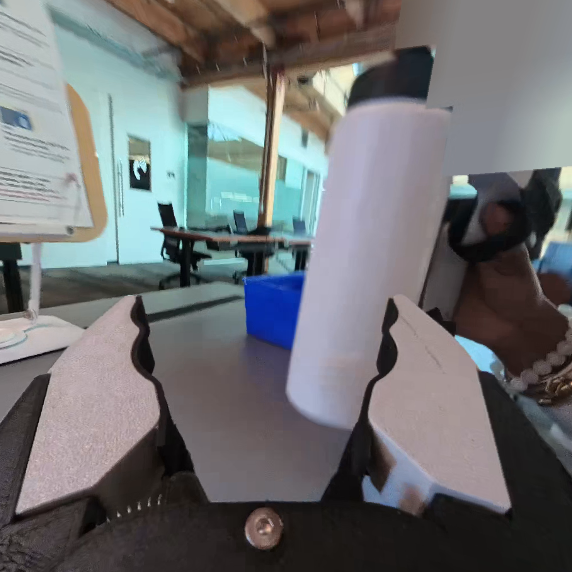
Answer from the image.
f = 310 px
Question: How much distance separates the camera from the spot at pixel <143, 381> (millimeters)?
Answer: 77mm.

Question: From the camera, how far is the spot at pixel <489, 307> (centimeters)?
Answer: 24.9cm.

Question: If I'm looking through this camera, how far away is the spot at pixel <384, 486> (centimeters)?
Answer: 6.9cm.

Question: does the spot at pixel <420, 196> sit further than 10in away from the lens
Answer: No.

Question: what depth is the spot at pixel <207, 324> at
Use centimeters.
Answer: 59.3cm.

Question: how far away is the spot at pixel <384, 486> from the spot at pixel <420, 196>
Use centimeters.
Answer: 14.6cm.

